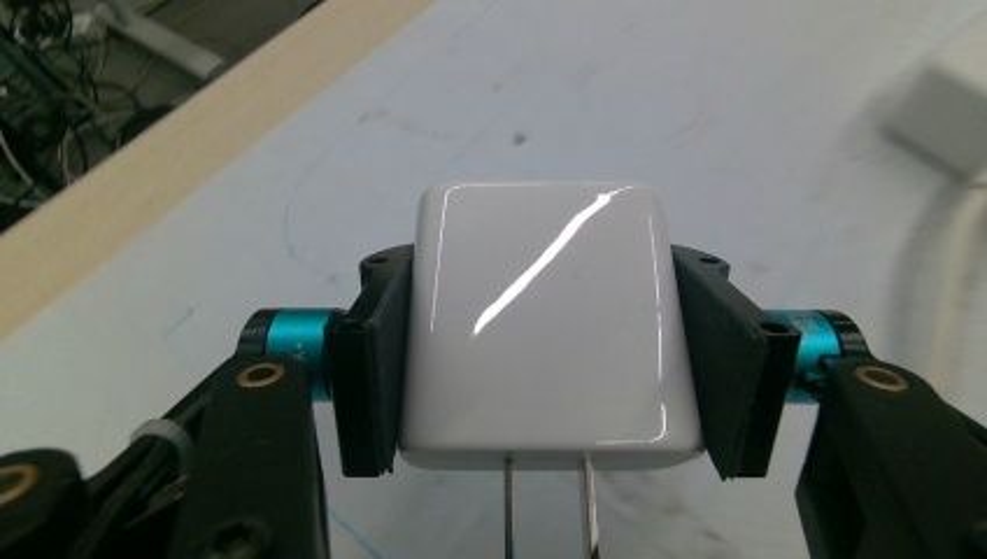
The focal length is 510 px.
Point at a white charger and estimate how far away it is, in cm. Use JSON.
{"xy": [550, 376], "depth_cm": 8.8}
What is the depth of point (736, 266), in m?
0.17
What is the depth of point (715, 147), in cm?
19.7
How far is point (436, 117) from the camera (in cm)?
21.7
